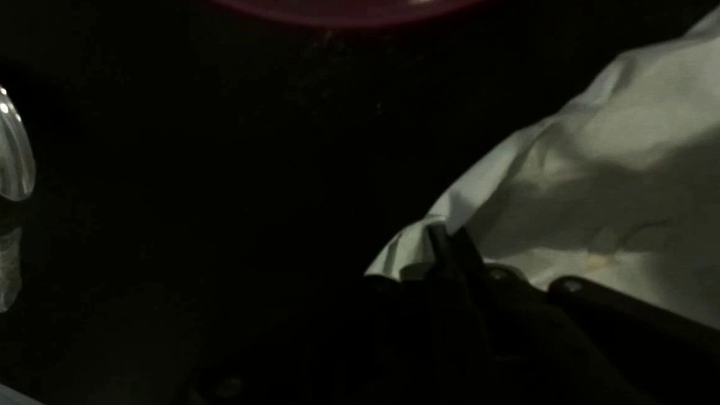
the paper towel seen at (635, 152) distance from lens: 15.0 centimeters
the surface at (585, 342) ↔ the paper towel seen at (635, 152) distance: 8.7 centimeters
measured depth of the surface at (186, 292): 24.1 centimeters
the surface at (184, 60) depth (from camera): 15.6 centimeters
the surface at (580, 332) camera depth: 9.5 centimeters
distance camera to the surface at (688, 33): 13.2 centimeters
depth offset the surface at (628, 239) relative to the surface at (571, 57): 3.2 centimeters
